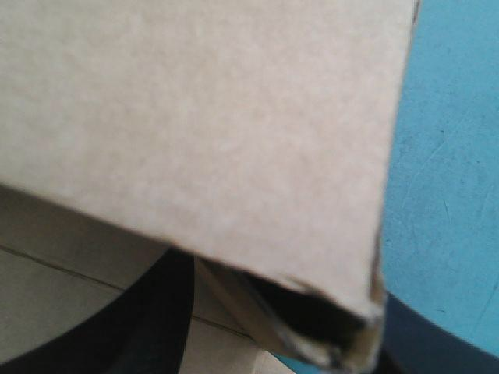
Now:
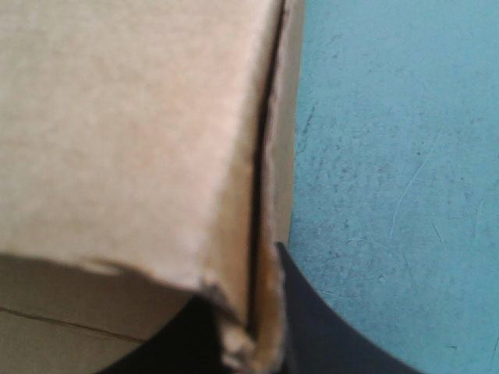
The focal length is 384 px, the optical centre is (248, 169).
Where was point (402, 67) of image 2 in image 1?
[441, 42]
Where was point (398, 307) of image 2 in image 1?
[400, 269]
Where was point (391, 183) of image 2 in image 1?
[411, 156]
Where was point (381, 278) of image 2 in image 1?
[388, 242]
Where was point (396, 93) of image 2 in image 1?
[431, 68]
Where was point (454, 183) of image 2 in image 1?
[470, 165]
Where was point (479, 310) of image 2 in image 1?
[471, 282]
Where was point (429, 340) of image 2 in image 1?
[423, 302]
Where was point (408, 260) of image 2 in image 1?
[415, 229]
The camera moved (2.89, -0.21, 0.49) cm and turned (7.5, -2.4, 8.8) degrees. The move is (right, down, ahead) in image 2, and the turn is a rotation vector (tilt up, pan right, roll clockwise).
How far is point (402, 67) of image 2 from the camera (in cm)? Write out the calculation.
In image 1: (441, 42)
Lens distortion: small
Corrected for the turn = (441, 42) rotated by (-7.5, 2.4, -8.8) degrees = (436, 65)
Disparity in x = 436 - 402 = 34 px
Pixels from centre = 436 - 248 = 188 px
Depth = (focal length * move right - pixels from centre * move ahead) / disparity = (384 * 2.89 - 188 * 0.49) / 34 = (1109.76 - 92.12) / 34 = 1017.64 / 34 = 29.9 cm
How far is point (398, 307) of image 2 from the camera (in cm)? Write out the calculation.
In image 1: (400, 269)
Lens distortion: small
Corrected for the turn = (400, 269) rotated by (-7.5, 2.4, -8.8) degrees = (444, 299)
Disparity in x = 444 - 398 = 46 px
Pixels from centre = 444 - 248 = 196 px
Depth = (focal length * move right - pixels from centre * move ahead) / disparity = (384 * 2.89 - 196 * 0.49) / 46 = (1109.76 - 96.04) / 46 = 1013.72 / 46 = 22.0 cm
